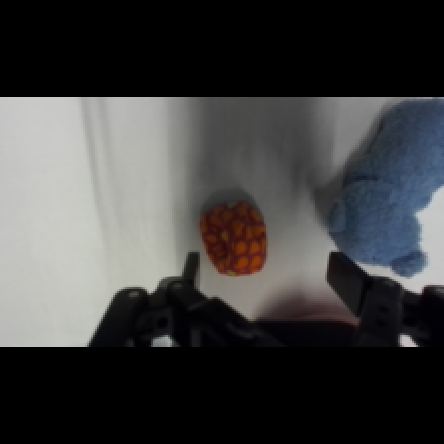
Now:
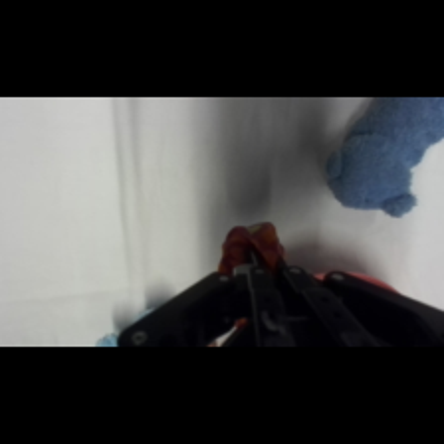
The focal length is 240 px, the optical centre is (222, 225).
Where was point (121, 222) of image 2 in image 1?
[100, 273]
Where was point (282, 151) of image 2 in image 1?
[276, 192]
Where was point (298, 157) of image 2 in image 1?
[294, 198]
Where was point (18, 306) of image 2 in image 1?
out of view
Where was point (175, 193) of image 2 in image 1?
[159, 239]
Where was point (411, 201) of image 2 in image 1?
[422, 261]
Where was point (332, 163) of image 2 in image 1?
[334, 217]
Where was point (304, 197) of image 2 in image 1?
[301, 239]
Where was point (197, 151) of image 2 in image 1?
[181, 194]
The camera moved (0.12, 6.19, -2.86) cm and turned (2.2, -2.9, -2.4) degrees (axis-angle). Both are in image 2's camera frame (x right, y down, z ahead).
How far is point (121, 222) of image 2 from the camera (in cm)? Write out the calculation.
Match in image 1: (100, 273)
Lens distortion: small
Corrected for the turn = (100, 273) rotated by (-2.2, 2.9, 2.4) degrees = (112, 277)
Parallax in y = 277 - 222 = 55 px
Pixels from centre = 277 - 225 = 52 px
Depth = (focal length · move down - pixels from centre · move ahead) / parallax = (240 · 6.19 - 52 · (-2.86)) / 55 = (1485.6 - (-148.72)) / 55 = 1634.32 / 55 = 29.7 cm
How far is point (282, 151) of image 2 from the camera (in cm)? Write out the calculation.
Match in image 1: (276, 192)
Lens distortion: small
Corrected for the turn = (276, 192) rotated by (-2.2, 2.9, 2.4) degrees = (290, 204)
Parallax in y = 204 - 151 = 53 px
Pixels from centre = 204 - 225 = -21 px
Depth = (focal length · move down - pixels from centre · move ahead) / parallax = (240 · 6.19 - (-21) · (-2.86)) / 53 = (1485.6 - 60.06) / 53 = 1425.54 / 53 = 26.9 cm
